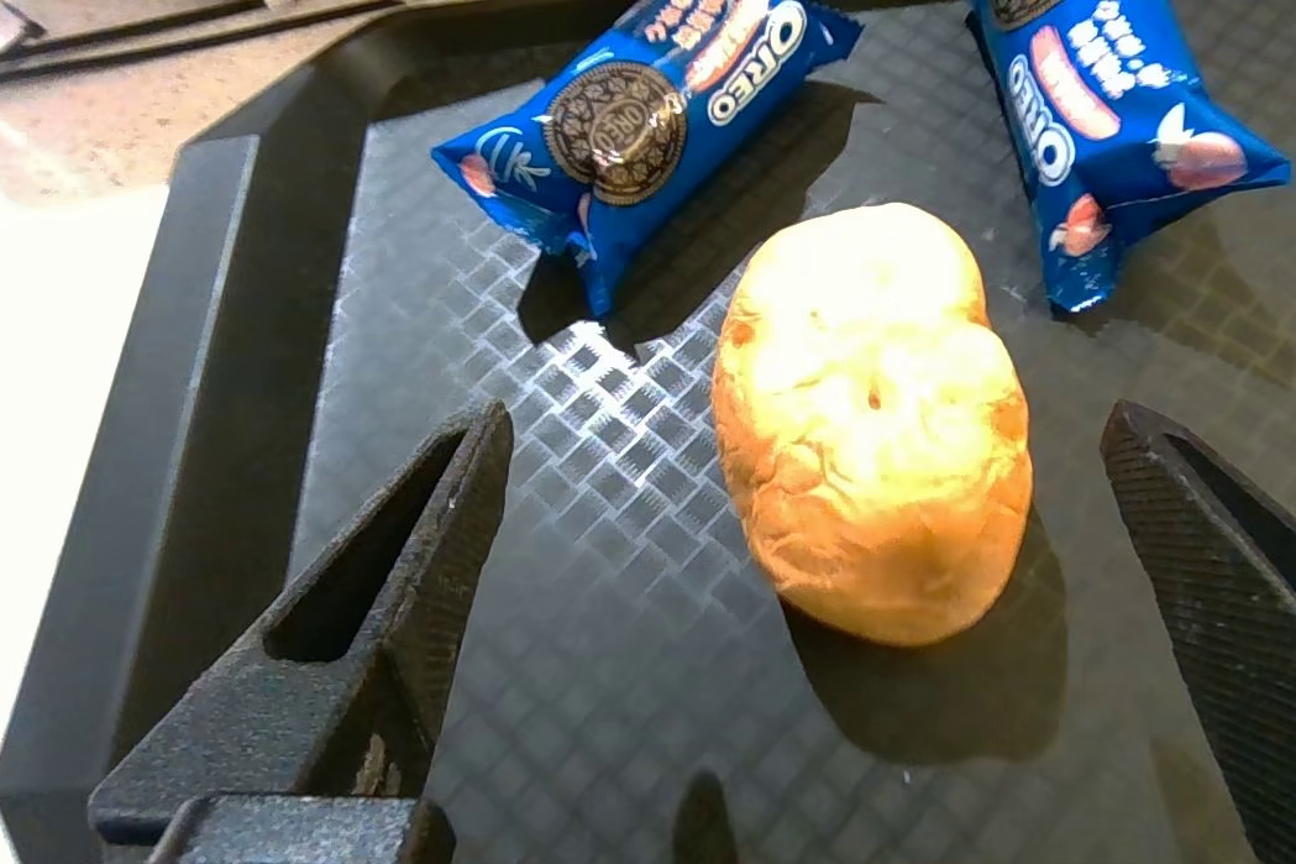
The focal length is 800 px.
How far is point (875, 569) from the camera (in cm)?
14.0
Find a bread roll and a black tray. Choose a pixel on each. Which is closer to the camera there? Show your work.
Bread roll: pixel (874, 420), depth ≈ 14.0 cm
Black tray: pixel (162, 370), depth ≈ 19.4 cm
Depths: 14.0 < 19.4
Closer to the camera: bread roll
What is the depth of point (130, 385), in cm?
19.3
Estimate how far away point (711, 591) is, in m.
0.19
